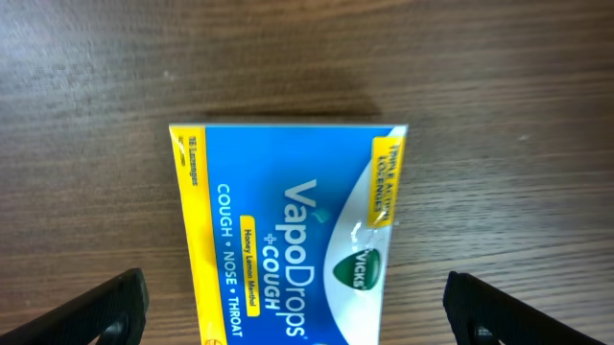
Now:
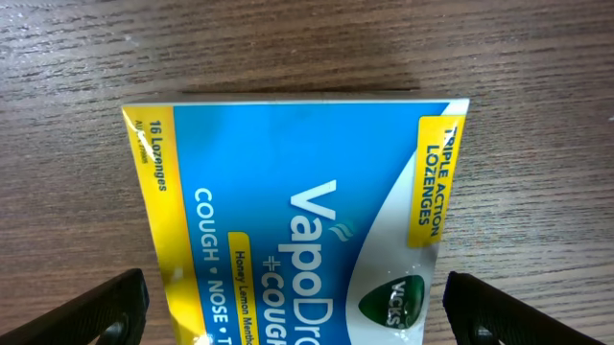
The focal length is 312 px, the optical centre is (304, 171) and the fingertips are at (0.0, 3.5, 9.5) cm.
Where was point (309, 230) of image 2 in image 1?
[297, 215]
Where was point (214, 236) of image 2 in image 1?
[230, 218]
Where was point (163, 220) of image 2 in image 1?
[193, 207]
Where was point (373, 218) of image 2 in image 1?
[342, 207]
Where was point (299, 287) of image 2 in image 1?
[290, 257]
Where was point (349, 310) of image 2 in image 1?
[326, 275]
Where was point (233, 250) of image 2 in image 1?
[243, 229]
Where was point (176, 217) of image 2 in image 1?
[203, 204]
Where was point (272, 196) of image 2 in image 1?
[271, 190]
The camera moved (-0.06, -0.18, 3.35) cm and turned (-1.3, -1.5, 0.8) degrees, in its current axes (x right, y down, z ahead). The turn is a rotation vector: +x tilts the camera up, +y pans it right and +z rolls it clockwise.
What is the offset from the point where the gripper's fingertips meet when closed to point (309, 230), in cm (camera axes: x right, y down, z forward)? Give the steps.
Match in image 1: (297, 215)
Lens distortion: small
Without the rotation = (297, 215) rotated by (1.3, 1.5, -0.8) degrees = (306, 208)
Parallax in y = 208 - 230 = -22 px
Pixels from centre = 208 - 171 = 37 px
Depth = (focal length * move down - pixels from centre * move ahead) / parallax = (312 * (-0.18) - 37 * 3.35) / (-22) = (-56.16 - 123.95) / (-22) = -180.11 / (-22) = 8.2 cm
Right of the camera = (x - centre x) * depth / focal length = (309 - 304) * 8.2 / 312 = 0.1 cm
Down from the camera = (y - centre y) * depth / focal length = (230 - 171) * 8.2 / 312 = 1.6 cm
Offset = (right, down, depth) - fingertips = (0.1, 1.6, 8.2) - (0.0, 3.5, 9.5) = (0.1, -1.9, -1.3) cm
Between the fingers? no
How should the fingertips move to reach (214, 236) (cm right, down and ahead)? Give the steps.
Match in image 1: (230, 218)
Lens distortion: small
Without the rotation = (230, 218) rotated by (1.3, 1.5, -0.8) degrees = (239, 211)
Parallax in x = 239 - 214 = 25 px
Pixels from centre = 239 - 304 = -65 px
Depth = (focal length * move right - pixels from centre * move ahead) / parallax = (312 * (-0.06) - (-65) * 3.35) / 25 = (-18.72 - (-217.75)) / 25 = 199.03 / 25 = 8.0 cm
Right of the camera = (x - centre x) * depth / focal length = (214 - 304) * 8.0 / 312 = -2.3 cm
Down from the camera = (y - centre y) * depth / focal length = (236 - 171) * 8.0 / 312 = 1.7 cm
Offset = (right, down, depth) - fingertips = (-2.3, 1.7, 8.0) - (0.0, 3.5, 9.5) = (-2.3, -1.8, -1.5) cm
Between the fingers? no
